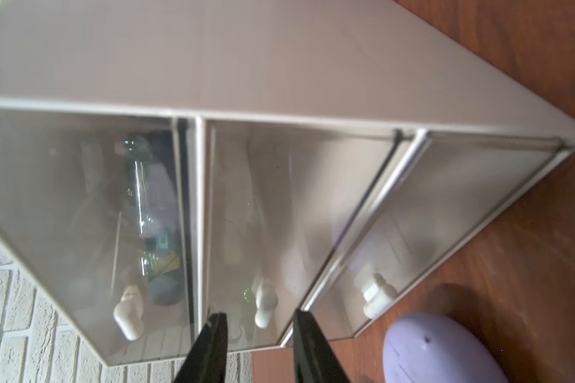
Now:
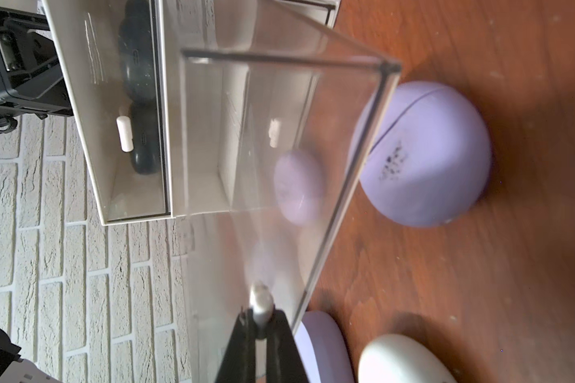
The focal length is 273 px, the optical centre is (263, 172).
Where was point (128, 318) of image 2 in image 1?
[146, 380]
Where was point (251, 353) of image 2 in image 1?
on the gripper
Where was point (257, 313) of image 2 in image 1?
moved
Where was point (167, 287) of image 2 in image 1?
hidden
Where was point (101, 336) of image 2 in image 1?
out of view
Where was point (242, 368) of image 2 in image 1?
on the gripper
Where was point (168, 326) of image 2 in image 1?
out of view
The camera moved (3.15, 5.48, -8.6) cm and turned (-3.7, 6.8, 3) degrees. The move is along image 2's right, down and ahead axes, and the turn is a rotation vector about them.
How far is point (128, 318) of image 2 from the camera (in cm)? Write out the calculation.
Same point in image 1: (146, 380)
Lens distortion: small, but non-square pixels can throw off triangulation
Estimated depth ≈ 62.3 cm
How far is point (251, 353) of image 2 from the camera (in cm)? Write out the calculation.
Same point in image 1: it moves with the camera, so can't triangulate
Estimated depth ≈ 7.3 cm
